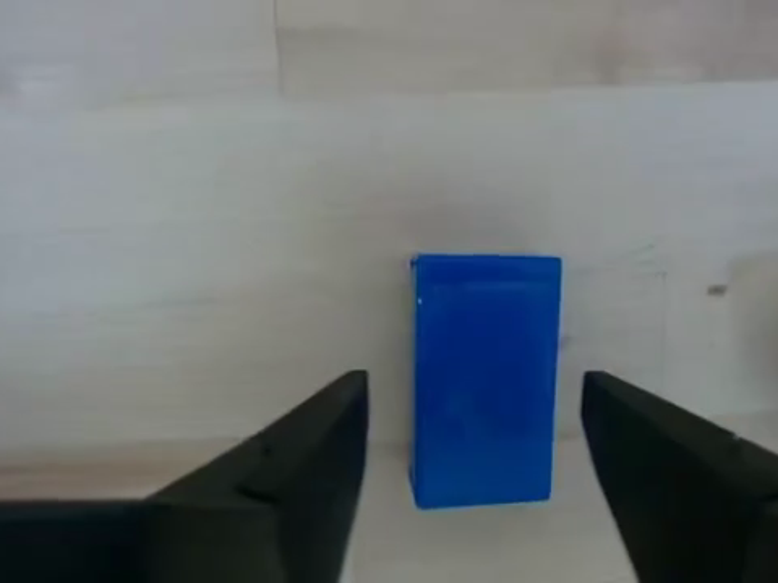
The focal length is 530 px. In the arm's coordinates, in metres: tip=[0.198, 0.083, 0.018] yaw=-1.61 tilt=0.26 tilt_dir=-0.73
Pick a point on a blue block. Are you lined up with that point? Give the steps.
Blue block: pixel (488, 378)
Where the gripper would land: (471, 384)
Gap right in the picture ≈ 0.004 m
Gap up in the picture ≈ 0.002 m
Picture right, in the arm's axes = (cos(yaw), sin(yaw)) = (cos(-1.61), sin(-1.61)) = (-0.039, -0.999)
Picture up, in the arm's axes = (-sin(yaw), cos(yaw)) = (0.999, -0.039)
Move = gap right × picture right + gap up × picture up = 0.004 × (-0.039, -0.999) + 0.002 × (0.999, -0.039) = (0.002, -0.004) m
Goal = tip + move = (0.198, 0.083) + (0.002, -0.004) = (0.200, 0.079) m
Distance to move = √(0.002² + (-0.004)²) = 0.004 m
Lined up (within 0.02 m)? 0.004 < 0.02, so yes
